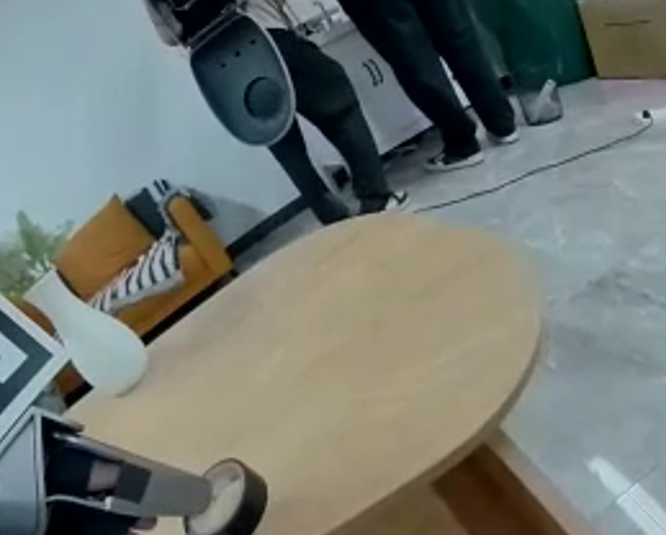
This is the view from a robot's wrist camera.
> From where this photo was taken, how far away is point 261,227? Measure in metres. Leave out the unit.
2.370
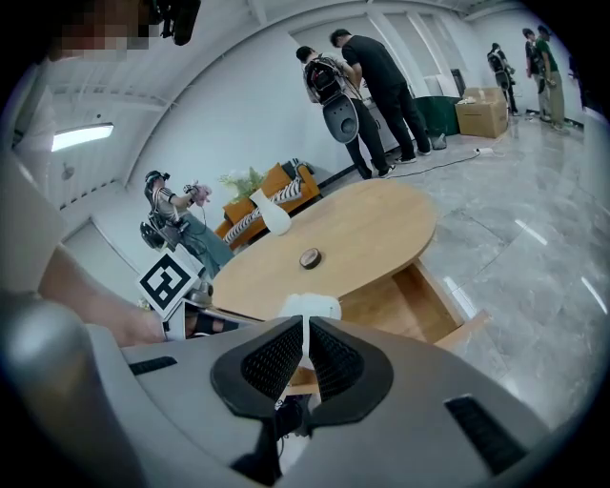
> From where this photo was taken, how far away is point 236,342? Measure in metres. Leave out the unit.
0.069
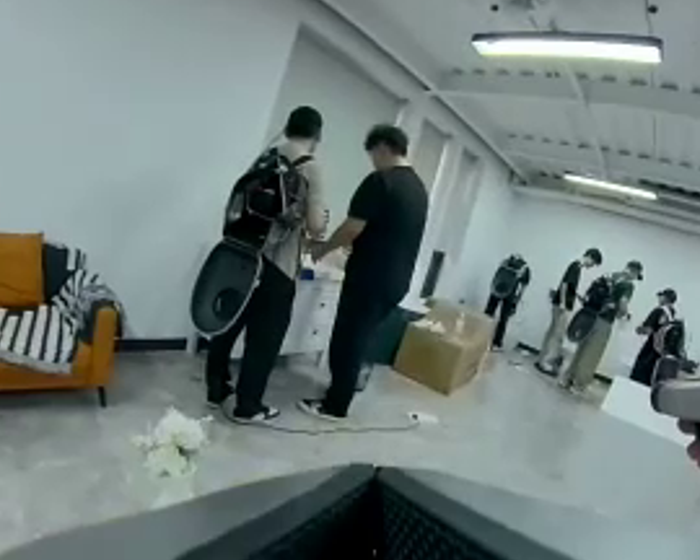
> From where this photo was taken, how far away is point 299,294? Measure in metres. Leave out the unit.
2.621
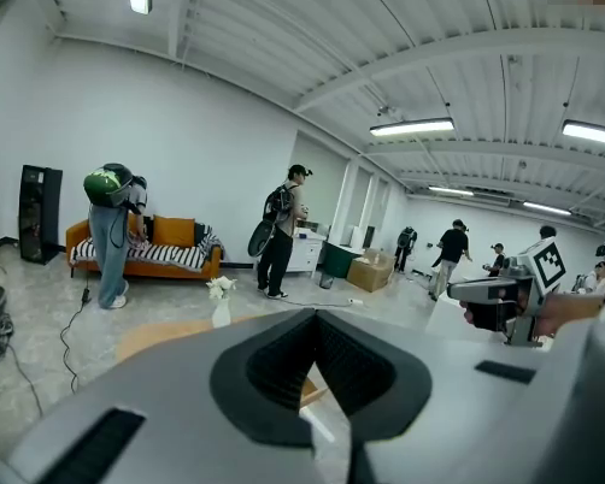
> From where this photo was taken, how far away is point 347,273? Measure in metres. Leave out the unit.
3.473
